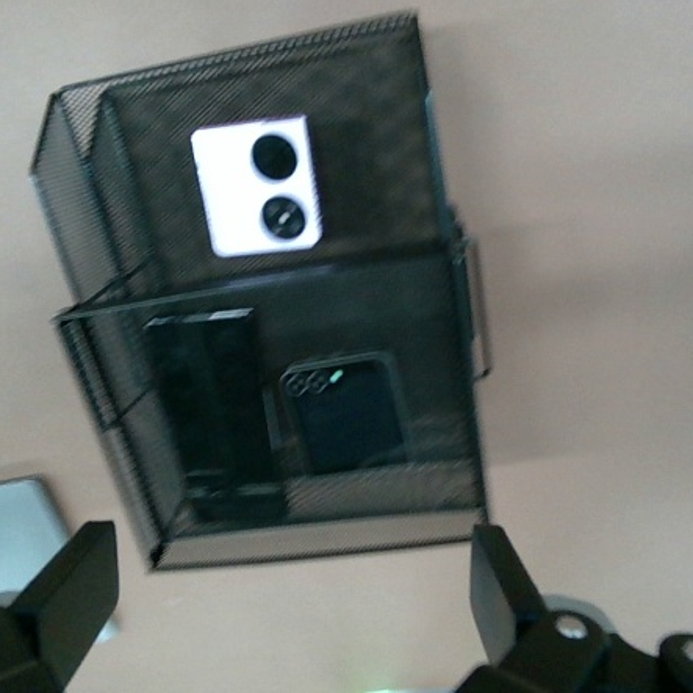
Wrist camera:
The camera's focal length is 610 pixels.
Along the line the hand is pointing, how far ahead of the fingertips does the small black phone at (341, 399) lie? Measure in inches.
Roughly 9 inches.

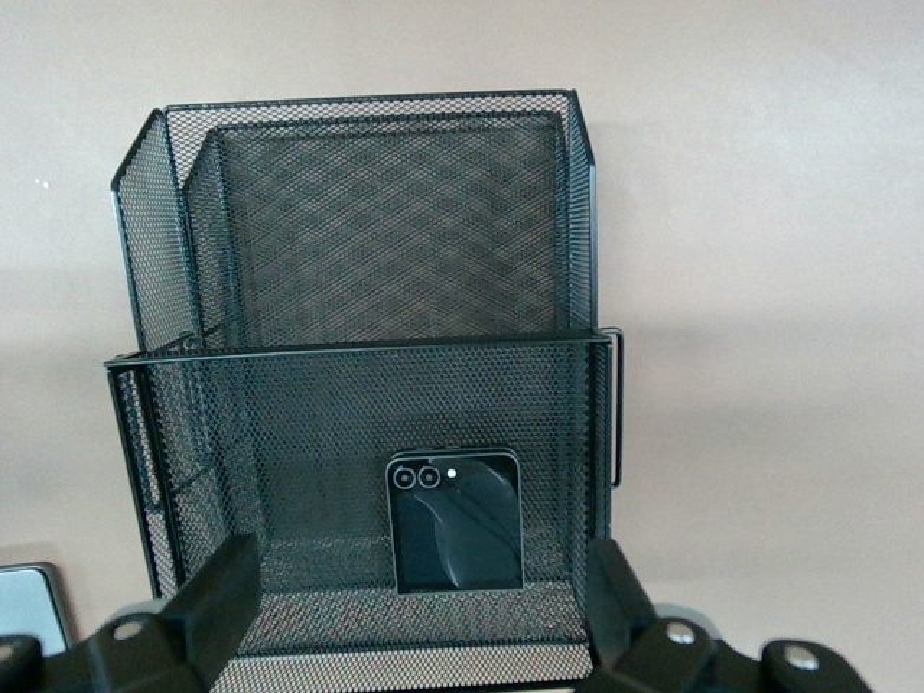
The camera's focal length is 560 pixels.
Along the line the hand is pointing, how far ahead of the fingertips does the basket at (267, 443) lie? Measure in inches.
Roughly 11 inches.

